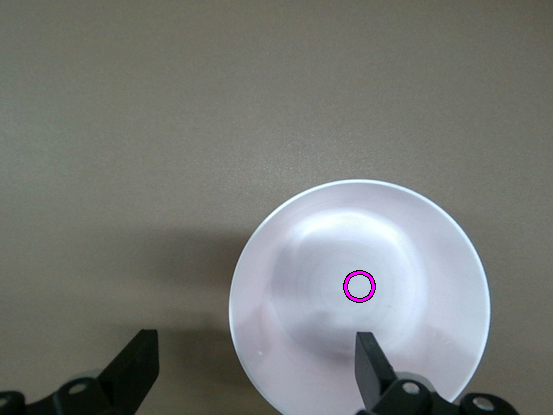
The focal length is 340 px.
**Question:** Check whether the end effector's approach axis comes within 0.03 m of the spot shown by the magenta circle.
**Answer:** No.

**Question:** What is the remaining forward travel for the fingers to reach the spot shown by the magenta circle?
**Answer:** Something like 0.029 m.

